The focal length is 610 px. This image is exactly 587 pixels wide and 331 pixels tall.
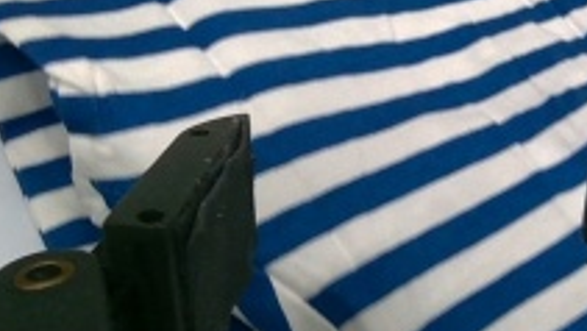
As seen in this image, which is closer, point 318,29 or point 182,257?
point 182,257

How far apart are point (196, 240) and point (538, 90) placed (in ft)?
0.454

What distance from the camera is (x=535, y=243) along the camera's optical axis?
0.486 ft

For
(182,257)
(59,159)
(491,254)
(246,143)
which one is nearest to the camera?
(182,257)

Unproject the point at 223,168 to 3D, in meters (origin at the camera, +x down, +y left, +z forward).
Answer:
(0.000, 0.009, 0.088)

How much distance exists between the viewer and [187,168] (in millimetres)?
86

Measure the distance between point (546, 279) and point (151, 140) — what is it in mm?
99

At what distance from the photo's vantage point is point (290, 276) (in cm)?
13.0

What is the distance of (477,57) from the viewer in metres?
0.185

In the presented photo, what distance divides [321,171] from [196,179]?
0.064 metres

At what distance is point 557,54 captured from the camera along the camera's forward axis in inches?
7.45

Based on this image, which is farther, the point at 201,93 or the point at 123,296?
the point at 201,93

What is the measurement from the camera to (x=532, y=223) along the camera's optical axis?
5.96 inches

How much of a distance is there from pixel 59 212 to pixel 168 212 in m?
0.097

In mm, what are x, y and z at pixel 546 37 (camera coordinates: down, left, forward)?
(-43, -86, 194)

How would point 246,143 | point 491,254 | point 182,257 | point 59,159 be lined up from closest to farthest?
1. point 182,257
2. point 246,143
3. point 491,254
4. point 59,159

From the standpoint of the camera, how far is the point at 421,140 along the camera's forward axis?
0.518 feet

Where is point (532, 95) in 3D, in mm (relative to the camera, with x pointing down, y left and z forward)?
(-21, -74, 178)

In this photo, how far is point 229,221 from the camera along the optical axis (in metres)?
0.089

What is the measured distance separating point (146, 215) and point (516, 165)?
11.6 cm

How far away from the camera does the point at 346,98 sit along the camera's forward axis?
0.159 m

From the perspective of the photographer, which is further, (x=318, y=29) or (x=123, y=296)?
(x=318, y=29)

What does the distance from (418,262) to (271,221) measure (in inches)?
1.41
